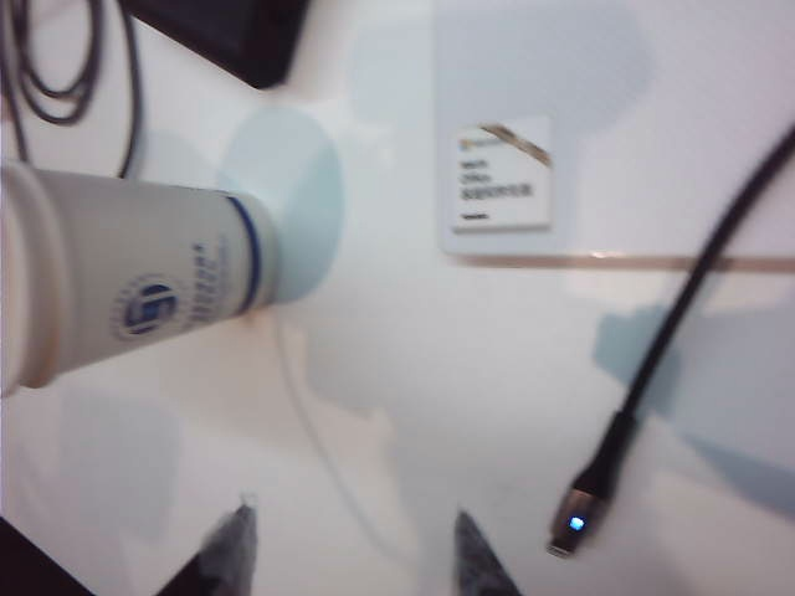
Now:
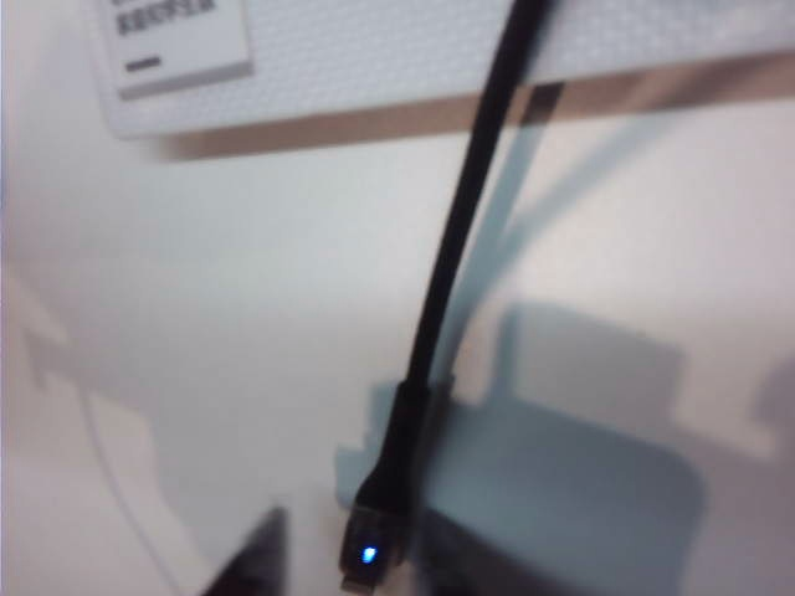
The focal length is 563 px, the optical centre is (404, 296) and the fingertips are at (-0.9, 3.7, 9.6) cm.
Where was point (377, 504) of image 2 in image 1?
[586, 489]
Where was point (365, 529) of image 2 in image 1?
[575, 505]
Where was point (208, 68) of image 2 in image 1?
[520, 225]
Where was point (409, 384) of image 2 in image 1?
[624, 413]
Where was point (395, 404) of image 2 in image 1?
[613, 423]
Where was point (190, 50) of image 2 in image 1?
[510, 214]
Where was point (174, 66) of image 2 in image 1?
[497, 221]
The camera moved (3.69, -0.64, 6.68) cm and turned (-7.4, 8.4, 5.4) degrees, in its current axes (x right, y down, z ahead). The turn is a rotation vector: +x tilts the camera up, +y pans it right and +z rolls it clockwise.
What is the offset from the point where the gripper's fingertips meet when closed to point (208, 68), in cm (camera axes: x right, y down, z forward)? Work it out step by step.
Same point in image 1: (520, 225)
Lens distortion: small
Corrected for the turn = (520, 225) rotated by (7.4, -8.4, -5.4) degrees = (427, 145)
Disparity in x = 427 - 208 = 219 px
Pixels from centre = 427 - 404 = 23 px
Depth = (focal length * move right - pixels from centre * move ahead) / disparity = (563 * 3.69 - 23 * 6.68) / 219 = (2077.47 - 153.64) / 219 = 1923.83 / 219 = 8.8 cm
Right of the camera = (x - centre x) * depth / focal length = (208 - 404) * 8.8 / 563 = -3.1 cm
Down from the camera = (y - centre y) * depth / focal length = (68 - 296) * 8.8 / 563 = -3.6 cm
From the fingertips = (right, down, depth) - fingertips = (-3.1, -3.6, 8.8) - (-0.9, 3.7, 9.6) = (-2.2, -7.3, -0.8) cm
Would the fingertips close on that exact spot? no
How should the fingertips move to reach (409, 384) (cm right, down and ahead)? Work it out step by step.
Same point in image 1: (624, 413)
Lens distortion: small
Corrected for the turn = (624, 413) rotated by (7.4, -8.4, -5.4) degrees = (537, 319)
Disparity in x = 537 - 409 = 128 px
Pixels from centre = 537 - 404 = 133 px
Depth = (focal length * move right - pixels from centre * move ahead) / disparity = (563 * 3.69 - 133 * 6.68) / 128 = (2077.47 - 888.44) / 128 = 1189.03 / 128 = 9.3 cm
Right of the camera = (x - centre x) * depth / focal length = (409 - 404) * 9.3 / 563 = 0.1 cm
Down from the camera = (y - centre y) * depth / focal length = (384 - 296) * 9.3 / 563 = 1.5 cm
From the fingertips = (right, down, depth) - fingertips = (0.1, 1.5, 9.3) - (-0.9, 3.7, 9.6) = (1.0, -2.2, -0.3) cm
Would the fingertips close on that exact spot? no
